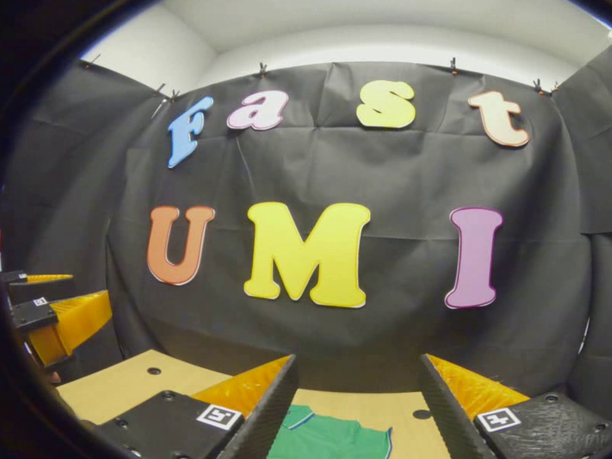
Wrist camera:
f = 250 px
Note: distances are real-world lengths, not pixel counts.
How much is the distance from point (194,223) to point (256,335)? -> 17.4 inches
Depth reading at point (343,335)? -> Depth: 23.4 inches.
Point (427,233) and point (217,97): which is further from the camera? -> Point (217,97) is the farther one.
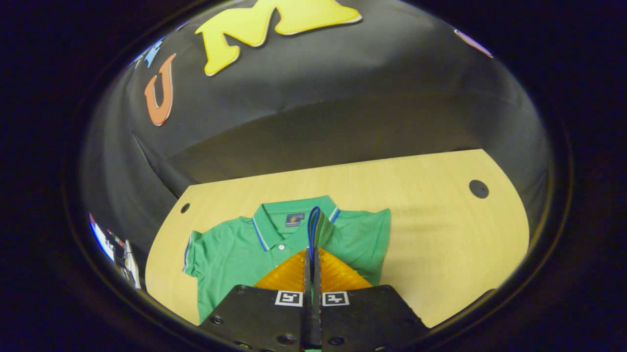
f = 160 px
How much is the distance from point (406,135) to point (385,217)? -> 7.8 inches
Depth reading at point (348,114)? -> Depth: 10.2 inches.
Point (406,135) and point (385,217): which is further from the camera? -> Point (406,135) is the farther one.
